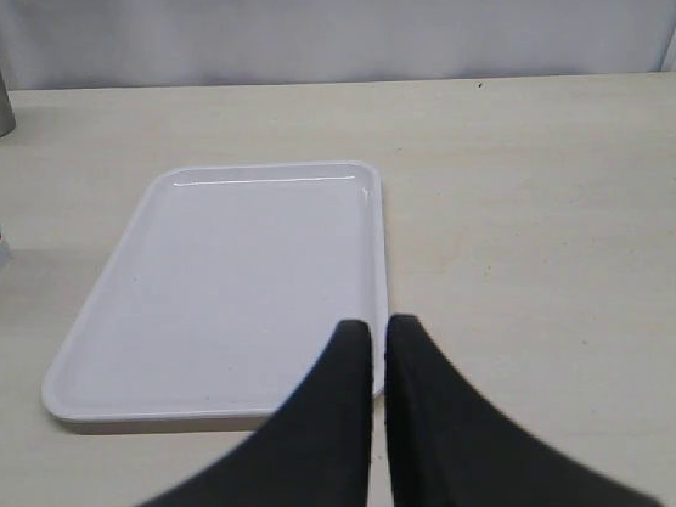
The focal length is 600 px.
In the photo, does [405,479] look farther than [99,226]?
No

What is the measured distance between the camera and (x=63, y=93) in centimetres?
72.6

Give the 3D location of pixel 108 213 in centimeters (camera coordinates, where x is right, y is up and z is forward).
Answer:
(-19.2, 3.4, 51.1)

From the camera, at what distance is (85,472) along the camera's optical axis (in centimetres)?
32.0

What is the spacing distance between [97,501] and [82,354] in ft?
0.337

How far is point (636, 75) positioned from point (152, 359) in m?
0.624

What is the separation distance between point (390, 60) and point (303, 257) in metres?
0.356

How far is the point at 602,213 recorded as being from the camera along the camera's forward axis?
0.476m

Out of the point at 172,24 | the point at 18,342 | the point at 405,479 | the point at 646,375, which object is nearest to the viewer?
the point at 405,479

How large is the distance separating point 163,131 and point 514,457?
616 mm

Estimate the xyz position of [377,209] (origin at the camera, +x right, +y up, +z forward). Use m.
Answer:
(0.032, 0.035, 0.482)

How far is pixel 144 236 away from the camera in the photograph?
1.572 ft

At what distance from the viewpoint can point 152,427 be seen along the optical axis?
0.337 metres

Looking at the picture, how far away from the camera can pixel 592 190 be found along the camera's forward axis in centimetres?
50.4

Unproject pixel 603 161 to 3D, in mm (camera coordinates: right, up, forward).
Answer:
(243, 85, 541)

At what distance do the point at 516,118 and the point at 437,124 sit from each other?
0.084 metres

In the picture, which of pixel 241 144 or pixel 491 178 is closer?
pixel 491 178

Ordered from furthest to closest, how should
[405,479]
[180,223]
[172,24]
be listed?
[172,24] → [180,223] → [405,479]

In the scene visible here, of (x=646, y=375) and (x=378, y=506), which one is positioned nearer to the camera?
(x=378, y=506)

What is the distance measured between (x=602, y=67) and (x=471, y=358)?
1.634ft

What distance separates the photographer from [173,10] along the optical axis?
0.675m

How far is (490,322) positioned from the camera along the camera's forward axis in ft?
1.270

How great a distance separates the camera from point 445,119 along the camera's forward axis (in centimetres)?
62.3
